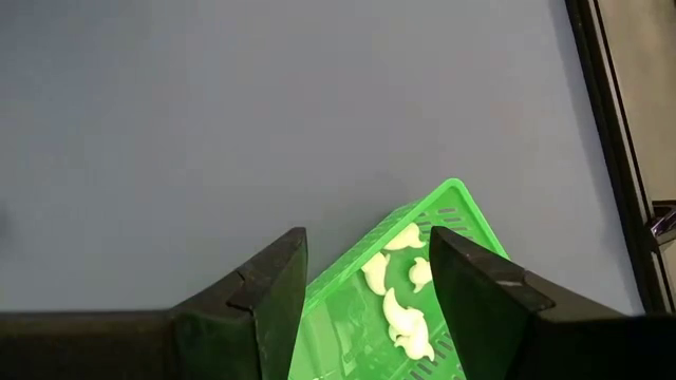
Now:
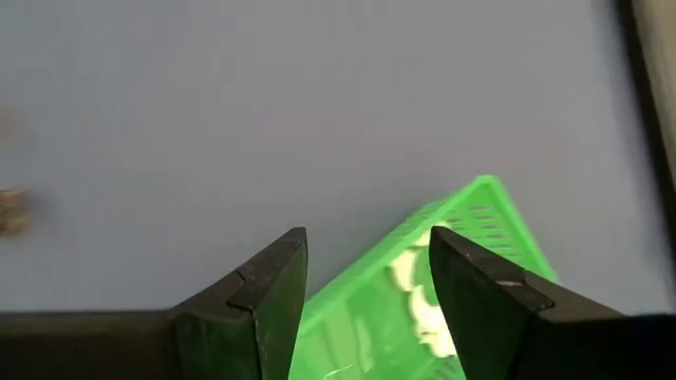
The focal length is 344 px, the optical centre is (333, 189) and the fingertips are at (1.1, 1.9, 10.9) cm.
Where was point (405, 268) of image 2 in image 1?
[376, 271]
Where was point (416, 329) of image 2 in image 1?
[391, 332]
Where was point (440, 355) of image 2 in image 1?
[414, 357]
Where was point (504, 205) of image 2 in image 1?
[470, 207]
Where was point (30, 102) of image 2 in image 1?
out of view
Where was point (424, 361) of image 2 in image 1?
[399, 363]
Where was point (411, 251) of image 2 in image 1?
[382, 255]
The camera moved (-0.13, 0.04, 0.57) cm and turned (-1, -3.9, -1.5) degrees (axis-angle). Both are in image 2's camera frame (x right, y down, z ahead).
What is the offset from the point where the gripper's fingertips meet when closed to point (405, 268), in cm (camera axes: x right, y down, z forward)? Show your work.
In image 1: (376, 271)
Lens distortion: small
With the camera's turn undone = (376, 271) rotated by (1, 3.9, 1.5) degrees = (398, 267)
Shift in x = 398 - 405 = -7 px, too small to triangulate
Estimated depth ~ 21.9 cm
Right of the camera = (x - centre x) * depth / focal length = (405 - 333) * 21.9 / 344 = 4.6 cm
Down from the camera = (y - centre y) * depth / focal length = (268 - 189) * 21.9 / 344 = 5.0 cm
Offset = (right, down, depth) - fingertips = (4.6, 5.0, 21.9) - (1.1, 1.9, 10.9) = (3.5, 3.1, 11.0) cm
Between the fingers? no
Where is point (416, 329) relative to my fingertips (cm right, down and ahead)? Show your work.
In image 1: (391, 332)
Lens distortion: small
With the camera's turn undone = (391, 332) rotated by (1, 3.9, 1.5) degrees = (411, 329)
Shift in x = 411 - 416 = -5 px, too small to triangulate
Estimated depth ~ 22.2 cm
Right of the camera = (x - centre x) * depth / focal length = (416 - 333) * 22.2 / 344 = 5.4 cm
Down from the camera = (y - centre y) * depth / focal length = (329 - 189) * 22.2 / 344 = 9.0 cm
Offset = (right, down, depth) - fingertips = (5.4, 9.0, 22.2) - (1.1, 1.9, 10.9) = (4.3, 7.1, 11.3) cm
Between the fingers? no
